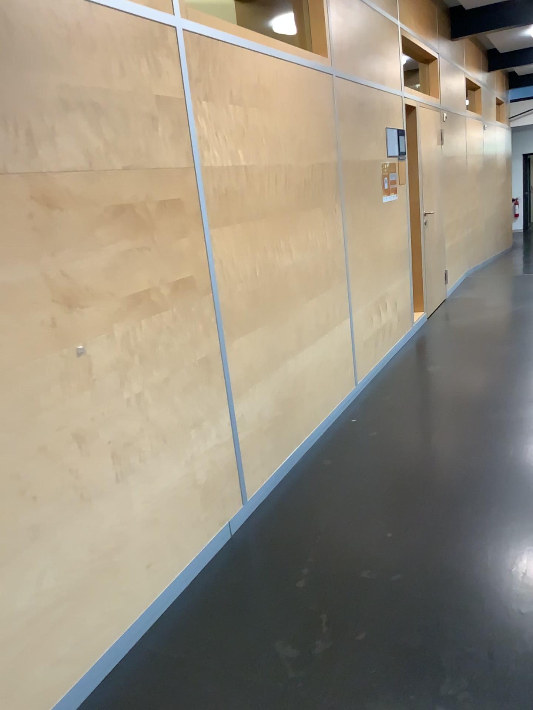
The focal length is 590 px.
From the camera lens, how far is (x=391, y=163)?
4.74 m

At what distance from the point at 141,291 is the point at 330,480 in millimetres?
1463

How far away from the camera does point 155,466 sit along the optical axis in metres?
2.12

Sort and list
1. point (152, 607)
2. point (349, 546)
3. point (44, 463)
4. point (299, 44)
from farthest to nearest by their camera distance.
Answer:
point (299, 44) > point (349, 546) > point (152, 607) > point (44, 463)

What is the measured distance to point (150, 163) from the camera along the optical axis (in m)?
2.05

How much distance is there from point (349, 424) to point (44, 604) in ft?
7.41

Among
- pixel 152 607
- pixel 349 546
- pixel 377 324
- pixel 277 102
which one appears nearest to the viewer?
pixel 152 607

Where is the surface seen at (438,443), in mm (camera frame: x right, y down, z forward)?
(937, 522, 3186)

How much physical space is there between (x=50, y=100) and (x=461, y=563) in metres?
2.08

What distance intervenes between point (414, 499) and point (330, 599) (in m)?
0.75

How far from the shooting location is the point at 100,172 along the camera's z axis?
1.83 m

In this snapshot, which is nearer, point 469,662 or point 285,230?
point 469,662

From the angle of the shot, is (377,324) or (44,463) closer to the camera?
(44,463)

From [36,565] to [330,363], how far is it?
2306 millimetres

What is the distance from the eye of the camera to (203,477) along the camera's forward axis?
241 cm

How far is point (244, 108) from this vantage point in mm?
2635

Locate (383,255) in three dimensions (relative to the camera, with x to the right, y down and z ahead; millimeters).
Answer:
(917, -717, 4586)

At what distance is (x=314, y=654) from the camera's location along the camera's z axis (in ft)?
6.10

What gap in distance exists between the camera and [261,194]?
110 inches

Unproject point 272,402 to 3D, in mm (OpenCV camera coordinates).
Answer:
(34, 276, 2953)

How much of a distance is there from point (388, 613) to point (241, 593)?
535mm

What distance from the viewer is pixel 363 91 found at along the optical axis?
4062 mm

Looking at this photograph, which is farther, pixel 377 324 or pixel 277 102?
pixel 377 324
